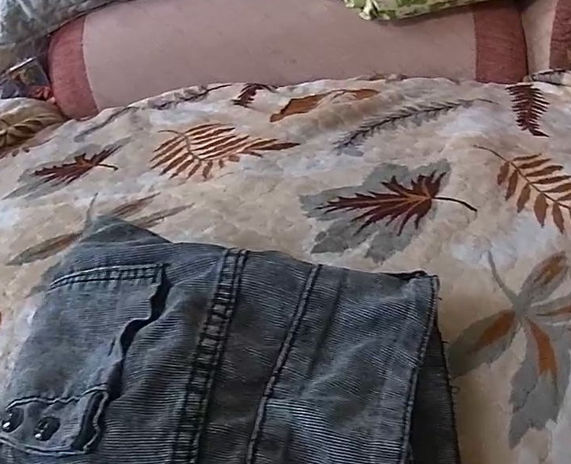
[request] What's the z-distance of the bed near (569,340) from the camera, in cm? Leave out the unit.
[reply] 27.2
[request] Which is nearer in depth, pixel (376,228) or pixel (474,418)?
[reply] pixel (474,418)
[request] So how far away from us is pixel (136,336) in this picture, in cm? Leave out the unit.
[reply] 22.7
[request] Which one is more in the foreground, the pants near (226,419) or pixel (13,301)?
[reply] pants near (226,419)
[request] Could you estimate how far pixel (378,193) is from the camera, in cm? Leave out the unit.
[reply] 43.8
[request] Find the distance between pixel (378,193) and the bed near (569,340). (Unit: cm) Leave out the unit.
[reply] 21.5
[request] Depth estimate for pixel (234,345), please. (Unit: cm) Leave out the unit.
[reply] 22.8
